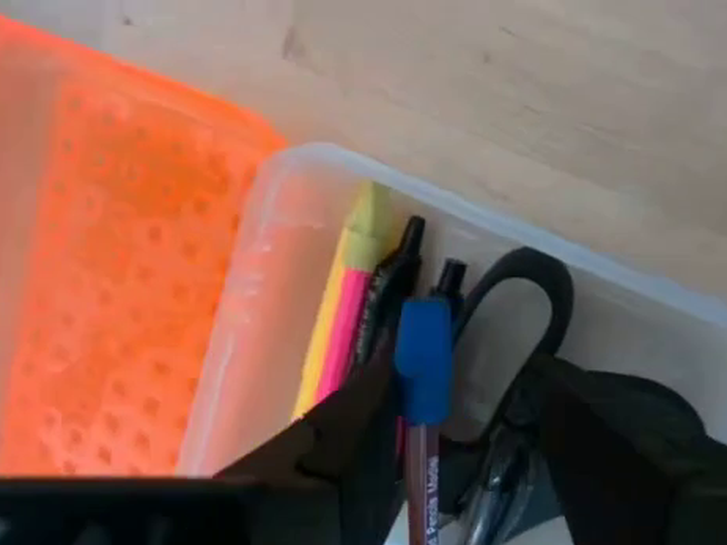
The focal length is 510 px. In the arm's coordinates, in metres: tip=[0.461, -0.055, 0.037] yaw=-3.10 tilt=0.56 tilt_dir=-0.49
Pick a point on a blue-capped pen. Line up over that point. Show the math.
Blue-capped pen: at (420, 363)
Where the gripper would land: (465, 372)
Error right in the picture ≈ -0.002 m
Error up in the picture ≈ 0.006 m
Picture right, in the arm's axes = (cos(yaw), sin(yaw)) = (cos(-3.10), sin(-3.10)) = (-0.999, -0.042)
Picture up, in the arm's axes = (-sin(yaw), cos(yaw)) = (0.042, -0.999)
Move = error right × picture right + error up × picture up = -0.002 × (-0.999, -0.042) + 0.006 × (0.042, -0.999) = (0.002, -0.006) m
New position = tip + move = (0.461, -0.055) + (0.002, -0.006) = (0.463, -0.061) m
Distance to move = √(0.002² + (-0.006)²) = 0.006 m
Lined up to begin with (within 0.02 m)? 0.006 < 0.02, so yes
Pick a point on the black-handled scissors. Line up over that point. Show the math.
Black-handled scissors: at (516, 307)
Where the gripper would land: (465, 372)
Error right in the picture ≈ 0.000 m
Error up in the picture ≈ 0.011 m
Picture right, in the arm's axes = (cos(yaw), sin(yaw)) = (cos(-3.10), sin(-3.10)) = (-0.999, -0.042)
Picture up, in the arm's axes = (-sin(yaw), cos(yaw)) = (0.042, -0.999)
Move = error right × picture right + error up × picture up = 0.000 × (-0.999, -0.042) + 0.011 × (0.042, -0.999) = (0.000, -0.011) m
New position = tip + move = (0.461, -0.055) + (0.000, -0.011) = (0.461, -0.066) m
Distance to move = √(0.000² + (-0.011)²) = 0.011 m
Lined up to begin with (within 0.02 m)? 0.011 < 0.02, so yes
